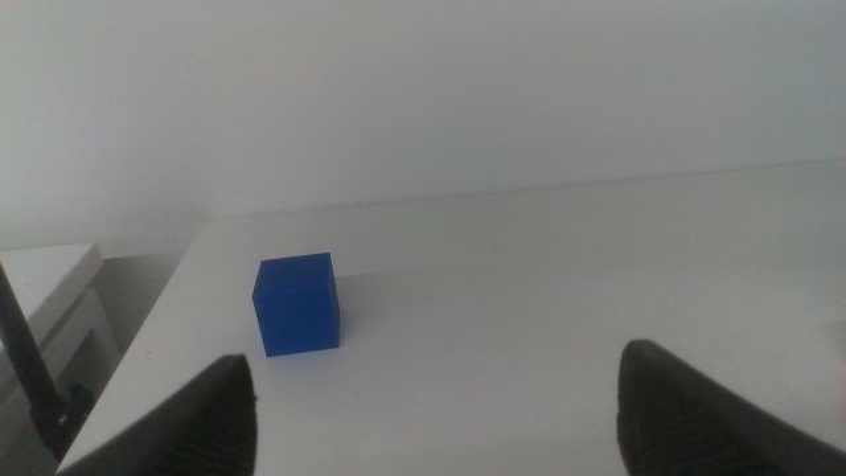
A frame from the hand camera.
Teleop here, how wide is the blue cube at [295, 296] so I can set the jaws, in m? 0.054 m or so.
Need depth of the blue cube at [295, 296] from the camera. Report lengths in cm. 39.8 cm or so.
